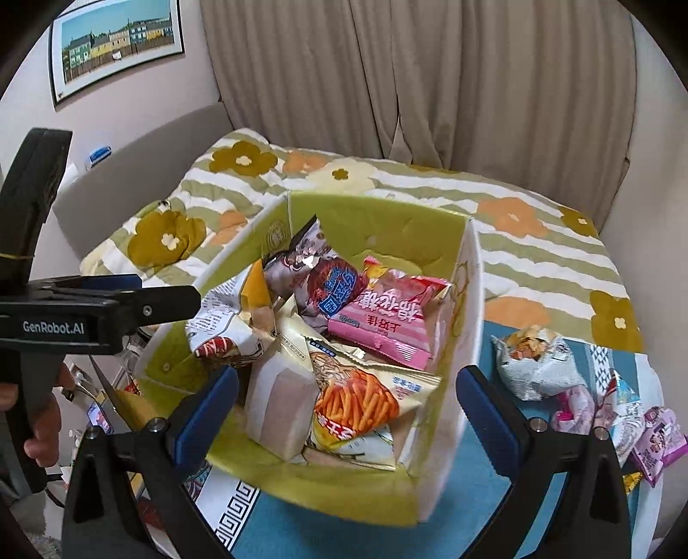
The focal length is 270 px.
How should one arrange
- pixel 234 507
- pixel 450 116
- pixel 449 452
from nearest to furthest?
pixel 449 452 → pixel 234 507 → pixel 450 116

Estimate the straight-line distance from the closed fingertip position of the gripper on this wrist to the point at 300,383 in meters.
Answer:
0.10

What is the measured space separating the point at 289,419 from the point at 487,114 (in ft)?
4.20

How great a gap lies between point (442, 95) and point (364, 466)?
49.42 inches

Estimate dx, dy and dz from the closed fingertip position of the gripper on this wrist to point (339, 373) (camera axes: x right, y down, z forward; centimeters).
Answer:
(-0.5, 2.7, 7.4)

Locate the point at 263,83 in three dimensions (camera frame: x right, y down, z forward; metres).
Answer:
(-0.417, -1.078, 0.992)

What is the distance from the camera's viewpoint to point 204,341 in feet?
0.62

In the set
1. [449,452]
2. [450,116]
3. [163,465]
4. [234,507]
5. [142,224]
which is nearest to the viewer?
[163,465]

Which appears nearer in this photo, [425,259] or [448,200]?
[425,259]

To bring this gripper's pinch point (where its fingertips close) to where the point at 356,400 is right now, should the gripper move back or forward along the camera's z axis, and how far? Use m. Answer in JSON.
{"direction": "forward", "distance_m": 0.062}

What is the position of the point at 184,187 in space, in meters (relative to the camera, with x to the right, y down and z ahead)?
(-0.668, -0.439, 0.887)

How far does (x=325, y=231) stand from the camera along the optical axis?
0.36 m

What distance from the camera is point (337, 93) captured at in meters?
1.01

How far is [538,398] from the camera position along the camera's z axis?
21.6cm

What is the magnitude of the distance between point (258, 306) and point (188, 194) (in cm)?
93.3

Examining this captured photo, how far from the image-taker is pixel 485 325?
0.33 meters

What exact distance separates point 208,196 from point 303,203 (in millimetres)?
734

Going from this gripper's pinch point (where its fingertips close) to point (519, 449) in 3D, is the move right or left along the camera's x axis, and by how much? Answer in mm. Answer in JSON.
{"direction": "right", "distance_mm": 54}

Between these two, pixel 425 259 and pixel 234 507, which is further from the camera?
pixel 425 259

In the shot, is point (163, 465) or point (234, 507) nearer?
point (163, 465)

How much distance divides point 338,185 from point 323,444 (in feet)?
3.00

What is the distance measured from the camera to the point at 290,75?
96.1cm

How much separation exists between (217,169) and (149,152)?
1.240ft

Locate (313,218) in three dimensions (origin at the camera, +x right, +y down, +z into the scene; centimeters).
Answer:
(-4.1, -9.7, 33.3)

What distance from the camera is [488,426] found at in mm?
81

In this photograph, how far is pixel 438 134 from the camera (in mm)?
987

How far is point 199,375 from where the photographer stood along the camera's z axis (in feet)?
0.75
